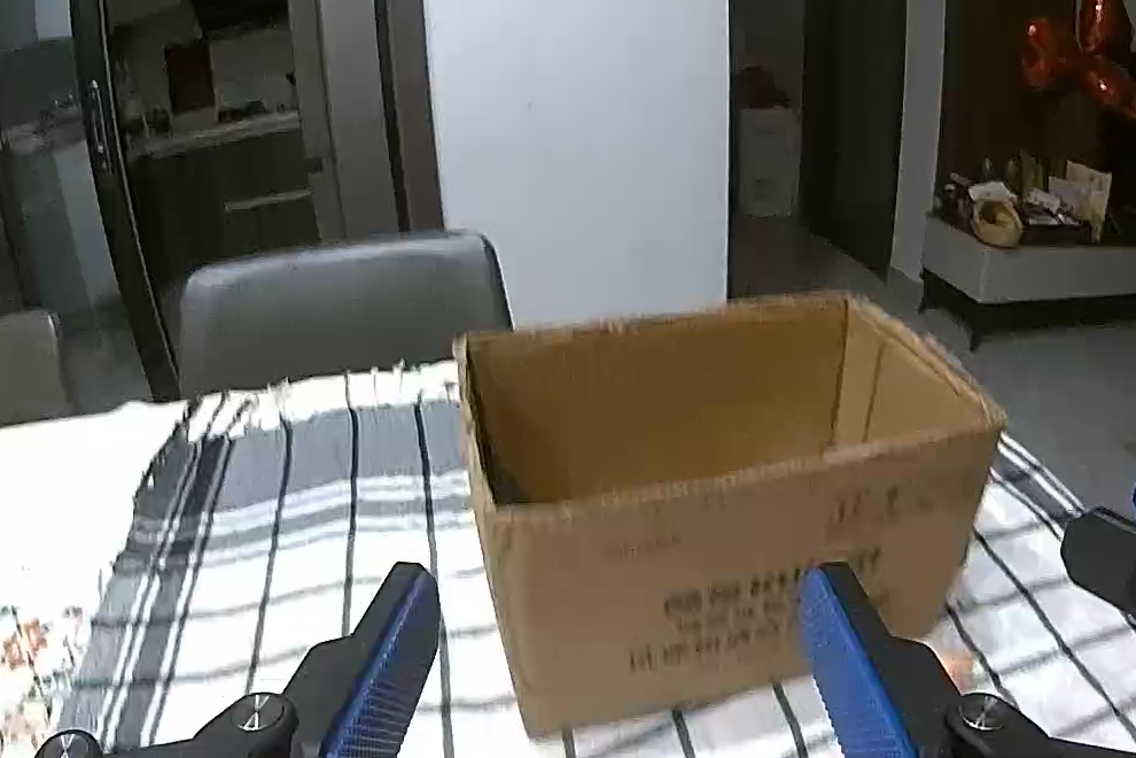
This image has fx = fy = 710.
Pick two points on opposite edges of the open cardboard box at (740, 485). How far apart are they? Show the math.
Real size ≈ 20.1 cm
Edge pixels: (717, 307), (766, 686)
Apparent size = √((766 − 717)² + (686 − 307)²) = 382 px
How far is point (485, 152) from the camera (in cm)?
128.7
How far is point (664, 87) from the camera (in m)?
1.288
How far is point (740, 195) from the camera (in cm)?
342.5
